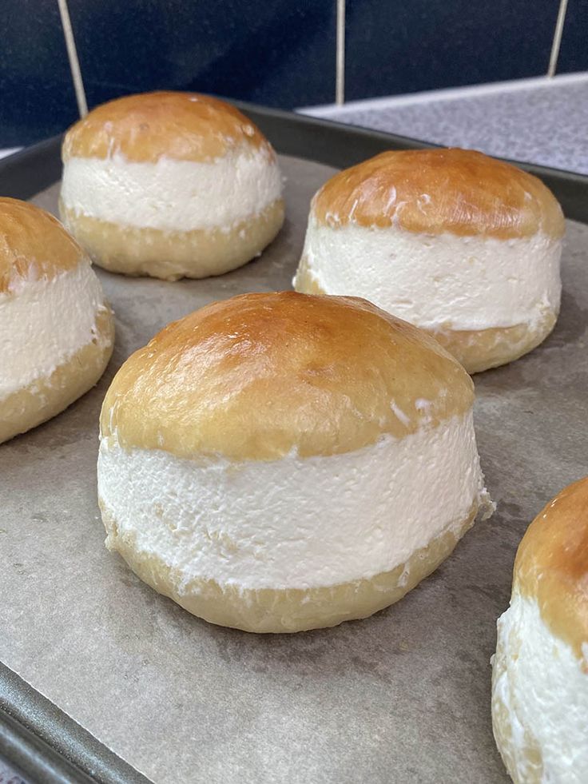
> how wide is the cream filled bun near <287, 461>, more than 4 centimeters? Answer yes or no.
Yes.
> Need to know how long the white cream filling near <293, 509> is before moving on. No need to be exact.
Probably 9 centimeters.
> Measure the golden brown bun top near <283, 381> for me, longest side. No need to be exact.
Somewhere around 9 centimeters.
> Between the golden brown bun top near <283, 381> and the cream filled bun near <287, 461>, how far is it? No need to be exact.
Around 2 centimeters.
